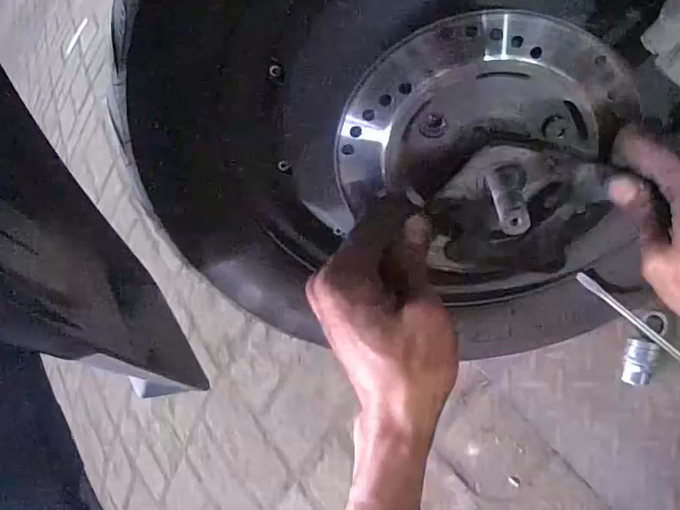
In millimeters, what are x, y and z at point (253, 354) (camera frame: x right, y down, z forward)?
(-137, 146, 794)

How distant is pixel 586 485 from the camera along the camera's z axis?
462mm

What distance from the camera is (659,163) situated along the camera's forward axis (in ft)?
0.76

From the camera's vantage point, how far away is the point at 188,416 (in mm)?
908

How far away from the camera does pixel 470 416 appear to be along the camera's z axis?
55.5cm

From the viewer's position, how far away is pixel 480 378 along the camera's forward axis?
1.806ft

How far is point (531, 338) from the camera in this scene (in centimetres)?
42.5

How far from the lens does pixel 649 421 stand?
0.42 metres

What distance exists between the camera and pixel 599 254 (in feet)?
1.27

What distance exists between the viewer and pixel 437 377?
26.2 cm

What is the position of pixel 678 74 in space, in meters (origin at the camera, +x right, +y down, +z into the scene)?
(0.168, -0.103, 0.224)
